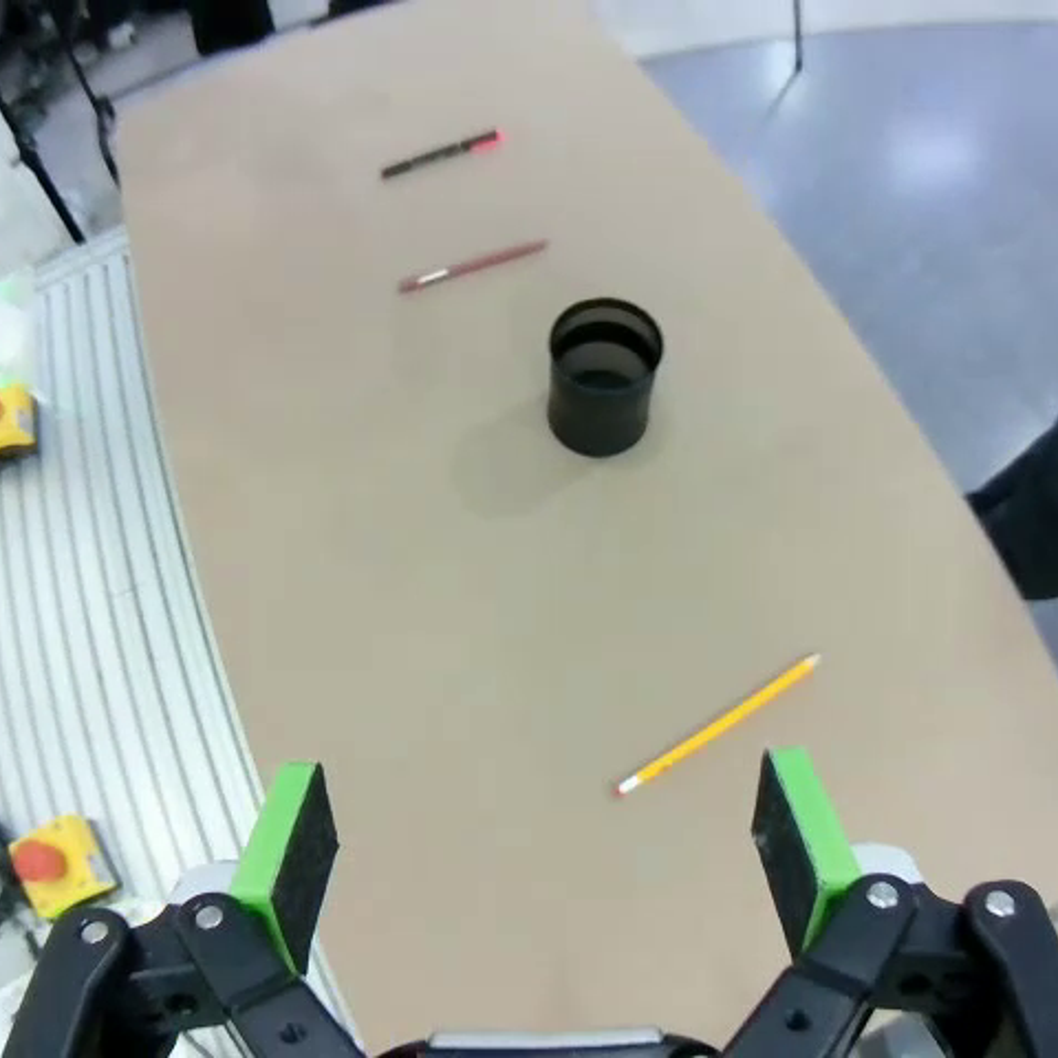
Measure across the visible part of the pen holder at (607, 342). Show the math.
True size ≈ 12.2 cm
Edges: (602, 457), (607, 298)
Apparent size = sqrt((607 - 602)^2 + (457 - 298)^2) = 159 px
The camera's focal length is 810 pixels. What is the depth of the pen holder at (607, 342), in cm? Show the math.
Distance from the camera = focal length * true size / apparent size = 810 * 12.2 / 159 = 62.2 cm
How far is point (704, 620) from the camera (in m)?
0.581
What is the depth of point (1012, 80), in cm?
222.9
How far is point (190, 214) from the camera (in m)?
0.742
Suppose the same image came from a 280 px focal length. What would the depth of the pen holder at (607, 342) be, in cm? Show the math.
Distance from the camera = focal length * true size / apparent size = 280 * 12.2 / 159 = 21.5 cm
